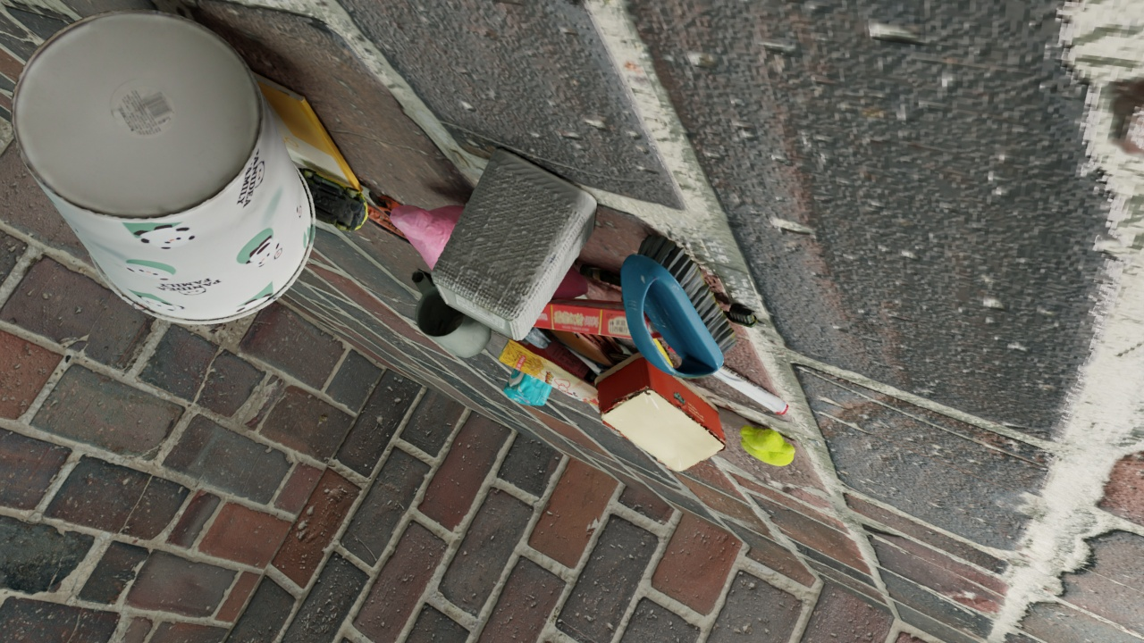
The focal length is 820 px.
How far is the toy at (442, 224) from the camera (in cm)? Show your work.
Opposite edges: (394, 225), (577, 271)
Real size across the line of sight ≈ 18.0 cm
Size in the image = √((577 − 394)² + (271 − 225)²) = 189 px
Depth = focal length × real size / size in the image = 820 × 18.0 / 189 = 78.1 cm
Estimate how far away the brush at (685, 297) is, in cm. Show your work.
Opposite edges: (641, 242), (714, 373)
Real size across the line of sight ≈ 12.1 cm
Size in the image = √((714 − 641)² + (373 − 242)²) = 150 px
Depth = focal length × real size / size in the image = 820 × 12.1 / 150 = 66.1 cm
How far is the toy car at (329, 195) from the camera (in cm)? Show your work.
Opposite edges: (301, 174), (367, 204)
Real size across the line of sight ≈ 8.3 cm
Size in the image = √((367 − 301)² + (204 − 174)²) = 72 px
Depth = focal length × real size / size in the image = 820 × 8.3 / 72 = 94.5 cm
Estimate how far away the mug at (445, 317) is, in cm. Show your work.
Opposite edges: (412, 275), (487, 343)
Real size across the line of sight ≈ 15.3 cm
Size in the image = √((487 − 412)² + (343 − 275)²) = 101 px
Depth = focal length × real size / size in the image = 820 × 15.3 / 101 = 124.2 cm
